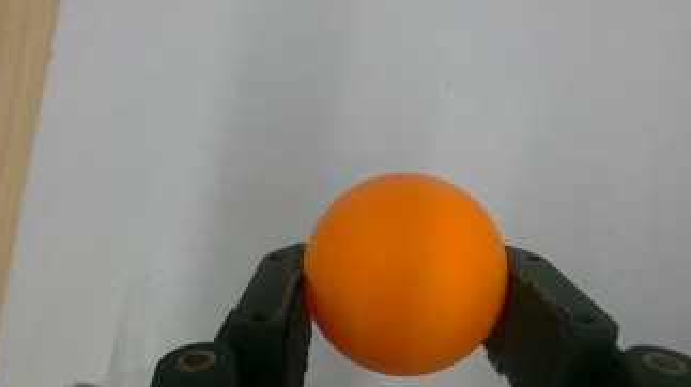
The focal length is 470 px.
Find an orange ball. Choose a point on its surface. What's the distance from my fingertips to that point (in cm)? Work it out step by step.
Where the fingertips would meet: pixel (399, 283), depth: about 11.4 cm
Orange ball: pixel (405, 261), depth: about 7.3 cm
Ahead = object depth - fingertip depth = 7.3 - 11.4 = -4.1 cm
Right of the fingertips: about -0.2 cm
Down from the fingertips: about -0.6 cm
Total distance = sqrt(ahead^2 + right^2 + down^2) = sqrt((-4.1)^2 + (-0.2)^2 + (-0.6)^2) = 4.1 cm
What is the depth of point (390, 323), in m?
0.072
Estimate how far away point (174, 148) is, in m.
0.268
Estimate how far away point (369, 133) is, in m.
0.243
